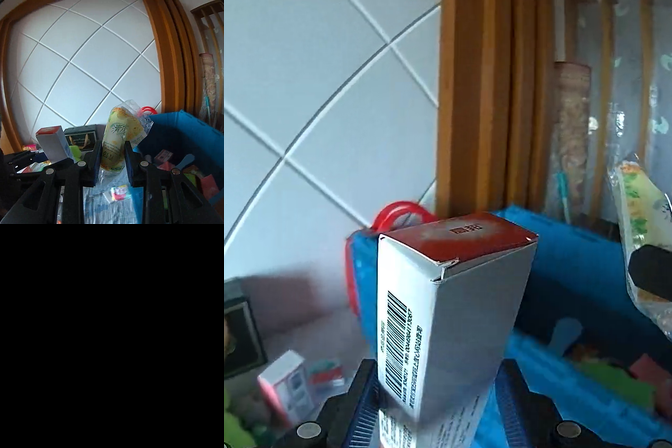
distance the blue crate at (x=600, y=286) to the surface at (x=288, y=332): 758 millimeters
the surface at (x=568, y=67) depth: 1220 millimeters
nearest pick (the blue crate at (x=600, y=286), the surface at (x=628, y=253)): the surface at (x=628, y=253)
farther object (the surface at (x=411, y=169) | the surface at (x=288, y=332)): the surface at (x=411, y=169)
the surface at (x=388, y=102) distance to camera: 858 millimeters
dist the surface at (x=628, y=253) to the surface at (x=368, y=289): 461 millimeters
